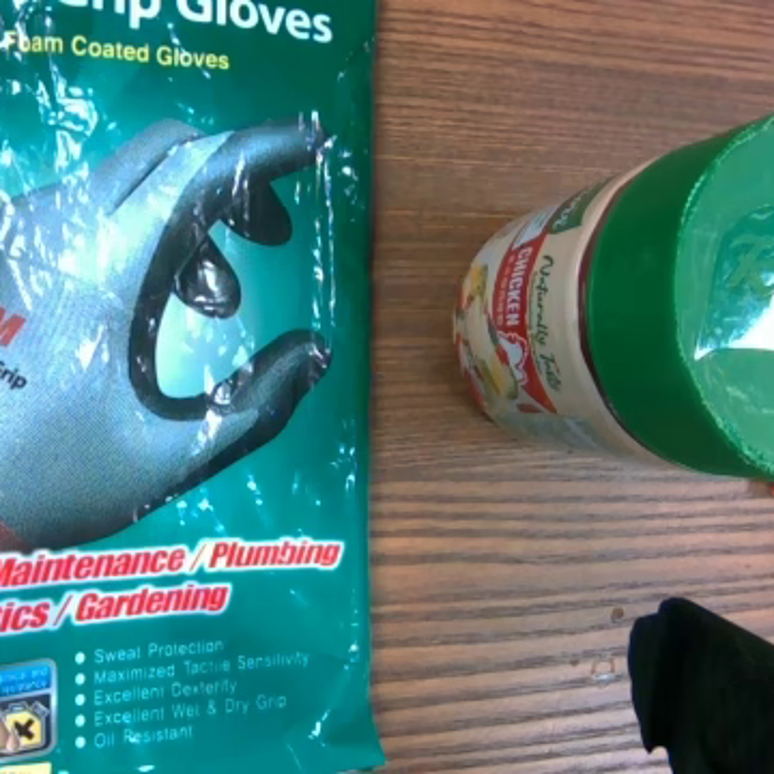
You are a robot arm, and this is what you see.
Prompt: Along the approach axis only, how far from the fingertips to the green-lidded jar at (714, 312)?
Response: Something like 1.5 in.

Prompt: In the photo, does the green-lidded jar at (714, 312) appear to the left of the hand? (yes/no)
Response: No.

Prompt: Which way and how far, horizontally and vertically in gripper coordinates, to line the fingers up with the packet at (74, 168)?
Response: Go 2.1 in left and 1.9 in up.

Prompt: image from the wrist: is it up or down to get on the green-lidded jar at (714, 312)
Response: Up, toward the green-lidded jar at (714, 312).

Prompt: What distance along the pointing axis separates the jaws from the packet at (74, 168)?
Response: About 3.5 in along the axis.

